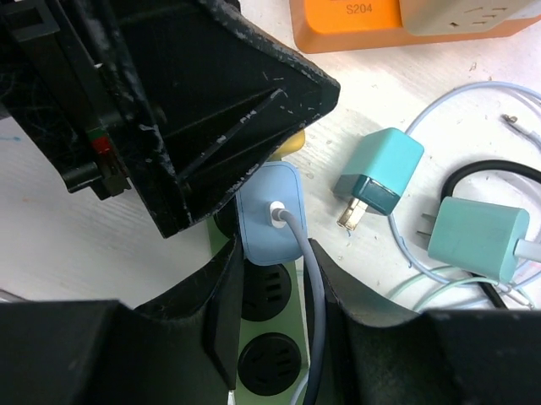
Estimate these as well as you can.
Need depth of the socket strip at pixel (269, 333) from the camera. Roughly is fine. 19 cm
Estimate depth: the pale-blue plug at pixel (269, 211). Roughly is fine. 13 cm
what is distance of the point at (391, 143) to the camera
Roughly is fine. 18 cm
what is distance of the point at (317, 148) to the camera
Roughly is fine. 21 cm
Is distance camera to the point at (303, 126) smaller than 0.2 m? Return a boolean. true
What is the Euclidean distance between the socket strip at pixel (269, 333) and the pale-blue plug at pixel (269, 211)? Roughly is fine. 9 cm
